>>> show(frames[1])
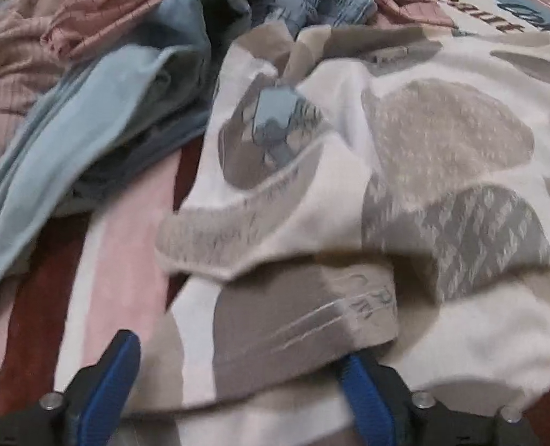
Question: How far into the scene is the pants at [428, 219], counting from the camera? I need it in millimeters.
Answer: 131

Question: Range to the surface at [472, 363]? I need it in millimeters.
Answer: 99

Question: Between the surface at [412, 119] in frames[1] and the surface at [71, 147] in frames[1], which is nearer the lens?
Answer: surface at [412, 119] in frames[1]

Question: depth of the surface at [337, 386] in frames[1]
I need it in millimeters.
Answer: 105

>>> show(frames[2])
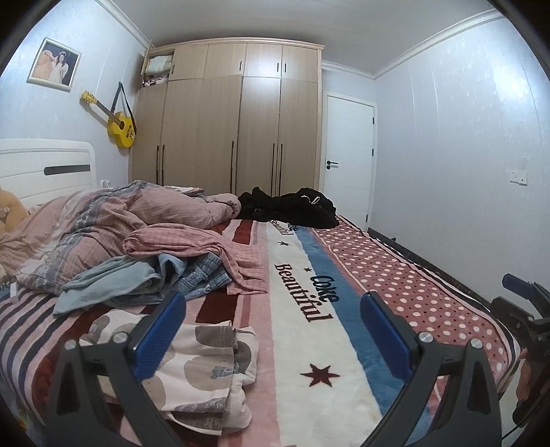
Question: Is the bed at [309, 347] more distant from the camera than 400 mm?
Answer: no

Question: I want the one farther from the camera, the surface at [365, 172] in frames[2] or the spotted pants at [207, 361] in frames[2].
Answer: surface at [365, 172] in frames[2]

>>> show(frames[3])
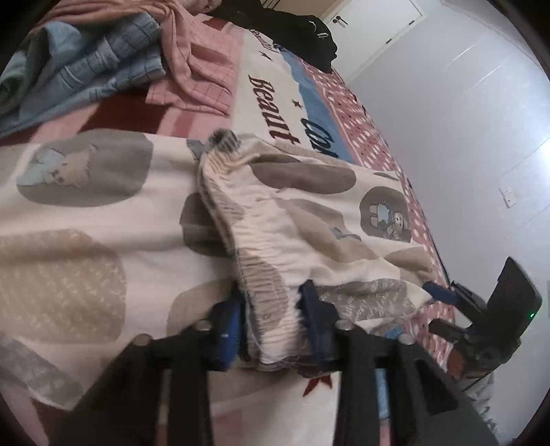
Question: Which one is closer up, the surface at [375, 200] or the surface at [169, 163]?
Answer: surface at [169, 163]

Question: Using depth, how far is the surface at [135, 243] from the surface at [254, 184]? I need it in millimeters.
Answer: 88

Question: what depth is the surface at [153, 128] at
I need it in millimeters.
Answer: 147

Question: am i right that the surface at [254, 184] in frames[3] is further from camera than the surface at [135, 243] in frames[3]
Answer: yes

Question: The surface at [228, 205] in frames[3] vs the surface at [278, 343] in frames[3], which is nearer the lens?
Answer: surface at [278, 343] in frames[3]

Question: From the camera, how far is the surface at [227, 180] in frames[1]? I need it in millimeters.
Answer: 167

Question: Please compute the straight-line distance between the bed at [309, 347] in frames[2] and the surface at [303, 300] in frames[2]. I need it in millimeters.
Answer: 155

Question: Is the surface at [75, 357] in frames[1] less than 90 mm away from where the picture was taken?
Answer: no

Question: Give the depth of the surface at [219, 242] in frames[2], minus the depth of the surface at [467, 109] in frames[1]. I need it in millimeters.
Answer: 361

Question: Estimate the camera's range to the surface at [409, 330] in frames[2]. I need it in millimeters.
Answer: 70

